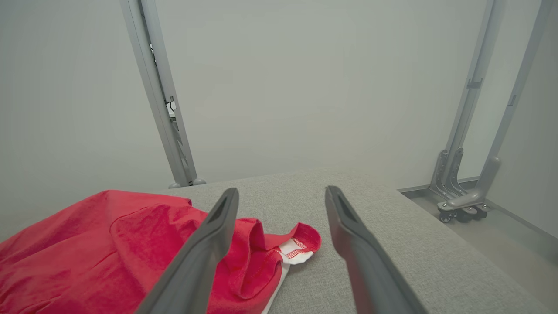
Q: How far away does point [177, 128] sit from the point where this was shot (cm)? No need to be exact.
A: About 61 centimeters from the camera.
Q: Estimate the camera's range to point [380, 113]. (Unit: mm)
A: Estimated at 701 millimeters.
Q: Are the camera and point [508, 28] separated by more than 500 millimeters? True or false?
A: True
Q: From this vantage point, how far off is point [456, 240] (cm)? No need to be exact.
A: The depth is 25 centimeters.
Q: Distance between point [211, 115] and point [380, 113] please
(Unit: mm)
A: Looks like 536 millimeters.
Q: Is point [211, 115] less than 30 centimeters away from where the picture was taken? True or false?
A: False
